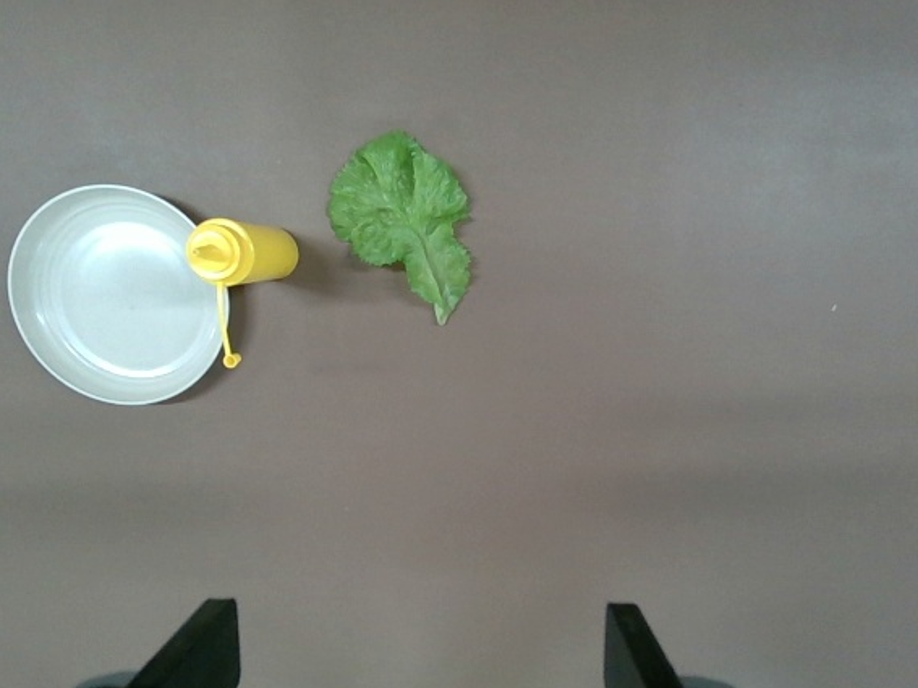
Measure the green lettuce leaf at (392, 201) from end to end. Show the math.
Real span ≈ 14.1 cm
Opposite edges: (347, 164), (468, 264)
Span in the image = √((468 - 347)² + (264 - 164)²) = 157 px
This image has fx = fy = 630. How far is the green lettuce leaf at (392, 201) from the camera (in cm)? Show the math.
Distance from the camera = focal length · real span / span in the image = 630 · 14.1 / 157 = 56.6 cm
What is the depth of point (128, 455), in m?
0.636
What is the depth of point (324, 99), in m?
0.556
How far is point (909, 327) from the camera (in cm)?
59.5
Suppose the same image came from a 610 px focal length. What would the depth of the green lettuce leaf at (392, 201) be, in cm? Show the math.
Distance from the camera = focal length · real span / span in the image = 610 · 14.1 / 157 = 54.8 cm
